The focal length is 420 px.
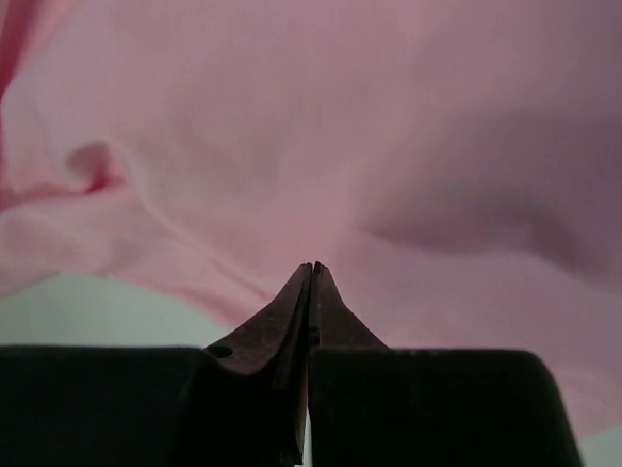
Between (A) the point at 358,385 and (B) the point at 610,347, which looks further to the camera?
(B) the point at 610,347

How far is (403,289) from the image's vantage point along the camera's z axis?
187mm

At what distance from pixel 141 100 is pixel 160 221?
59mm

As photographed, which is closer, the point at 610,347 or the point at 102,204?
the point at 610,347

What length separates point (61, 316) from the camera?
28.5 cm

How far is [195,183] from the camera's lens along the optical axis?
0.19 m

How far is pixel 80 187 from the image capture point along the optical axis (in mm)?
209

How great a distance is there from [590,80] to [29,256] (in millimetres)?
274

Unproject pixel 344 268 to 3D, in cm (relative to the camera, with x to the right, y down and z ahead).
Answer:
(1.5, 1.6, 19.1)

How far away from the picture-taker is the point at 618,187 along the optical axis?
137mm

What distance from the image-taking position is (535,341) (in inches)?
7.11

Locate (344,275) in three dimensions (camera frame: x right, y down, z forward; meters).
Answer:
(0.016, 0.019, 0.193)

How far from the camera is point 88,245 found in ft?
0.74

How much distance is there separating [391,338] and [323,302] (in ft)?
0.36

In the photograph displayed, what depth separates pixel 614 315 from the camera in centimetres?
16.2

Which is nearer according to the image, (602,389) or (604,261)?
(604,261)

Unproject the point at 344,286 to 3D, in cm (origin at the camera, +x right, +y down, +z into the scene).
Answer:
(1.6, 2.5, 19.7)

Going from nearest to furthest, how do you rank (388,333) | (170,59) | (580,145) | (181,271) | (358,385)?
(358,385), (580,145), (170,59), (388,333), (181,271)

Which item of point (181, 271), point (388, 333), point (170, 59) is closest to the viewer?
point (170, 59)

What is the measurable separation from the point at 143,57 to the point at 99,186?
0.07m

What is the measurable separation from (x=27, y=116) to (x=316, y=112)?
0.461ft

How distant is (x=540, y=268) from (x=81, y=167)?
0.684ft

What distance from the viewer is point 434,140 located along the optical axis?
0.487 feet
